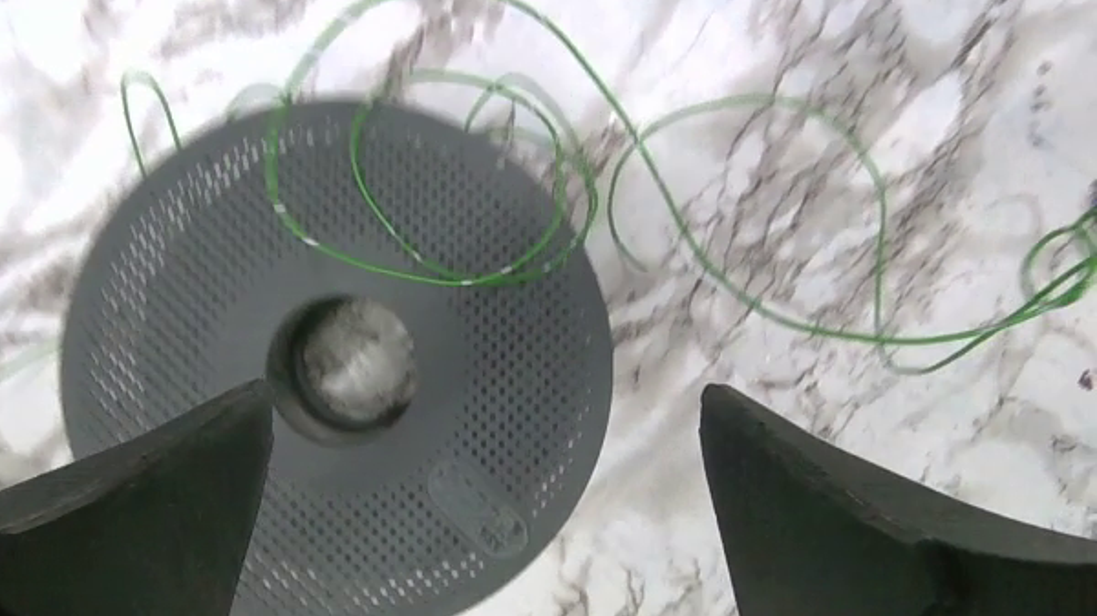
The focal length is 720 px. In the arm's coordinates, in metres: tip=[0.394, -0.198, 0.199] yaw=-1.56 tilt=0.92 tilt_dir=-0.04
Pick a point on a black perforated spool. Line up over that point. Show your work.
Black perforated spool: pixel (392, 525)
Where the gripper would land: (479, 376)
Error right in the image ≈ -0.032 m
Error up in the image ≈ -0.055 m
Image right, in the arm's axes = (cos(yaw), sin(yaw)) = (cos(-1.56), sin(-1.56)) = (0.011, -1.000)
Image up, in the arm's axes = (-sin(yaw), cos(yaw)) = (1.000, 0.011)
Move = error right * image right + error up * image up = -0.032 * (0.011, -1.000) + (-0.055) * (1.000, 0.011) = (-0.055, 0.031) m
Goal = tip + move = (0.394, -0.198) + (-0.055, 0.031) = (0.339, -0.167) m
Length of the move = sqrt((-0.055)^2 + 0.031^2) = 0.063 m
Lined up before the move (within 0.02 m)? 0.063 >= 0.02, so no
